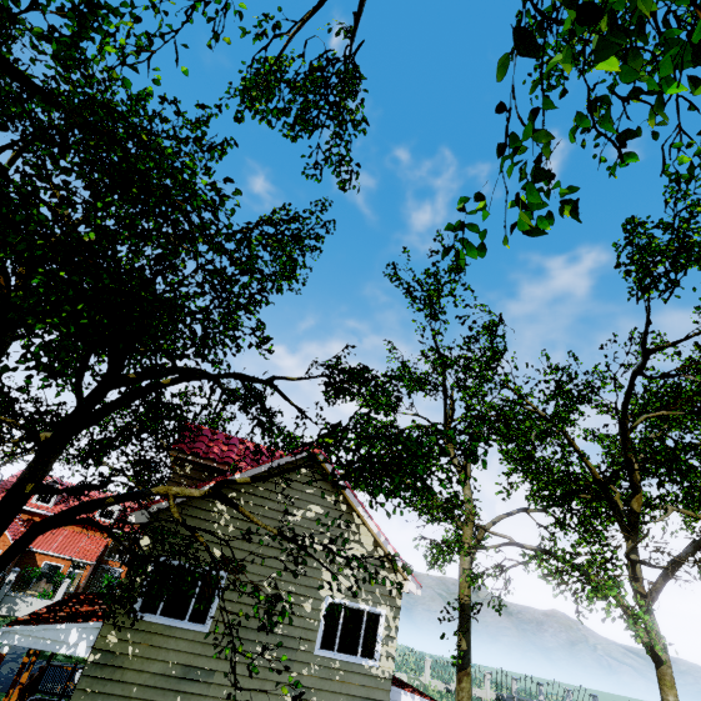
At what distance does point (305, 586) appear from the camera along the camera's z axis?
39.7ft

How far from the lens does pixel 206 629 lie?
35.6 ft

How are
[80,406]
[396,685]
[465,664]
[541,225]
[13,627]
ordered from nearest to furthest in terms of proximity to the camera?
[541,225]
[80,406]
[13,627]
[396,685]
[465,664]

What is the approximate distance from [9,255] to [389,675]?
14.5m

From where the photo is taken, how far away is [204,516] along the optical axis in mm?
11866

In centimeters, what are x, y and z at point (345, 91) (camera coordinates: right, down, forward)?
(-23, -1260, 1902)

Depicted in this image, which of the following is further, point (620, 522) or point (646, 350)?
point (620, 522)

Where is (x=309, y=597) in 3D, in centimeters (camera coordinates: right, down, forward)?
(-120, 724, 1202)

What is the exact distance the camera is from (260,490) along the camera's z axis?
12705 mm

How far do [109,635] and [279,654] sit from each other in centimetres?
432

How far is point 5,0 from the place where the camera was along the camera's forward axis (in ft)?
20.7

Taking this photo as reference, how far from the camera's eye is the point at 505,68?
286 centimetres

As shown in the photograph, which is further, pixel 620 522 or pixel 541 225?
pixel 620 522

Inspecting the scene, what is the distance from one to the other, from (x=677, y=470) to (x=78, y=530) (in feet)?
162

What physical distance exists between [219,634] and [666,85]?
13.8 meters

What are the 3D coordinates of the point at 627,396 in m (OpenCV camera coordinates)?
(12.53, 2.04, 17.94)

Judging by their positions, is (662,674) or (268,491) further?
(662,674)

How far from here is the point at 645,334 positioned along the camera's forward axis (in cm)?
1558

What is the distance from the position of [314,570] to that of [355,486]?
21025 millimetres

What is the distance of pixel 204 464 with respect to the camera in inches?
505

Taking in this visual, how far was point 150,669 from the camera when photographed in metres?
10.2

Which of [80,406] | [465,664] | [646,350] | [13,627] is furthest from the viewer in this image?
[465,664]

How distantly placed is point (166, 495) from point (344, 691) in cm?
886
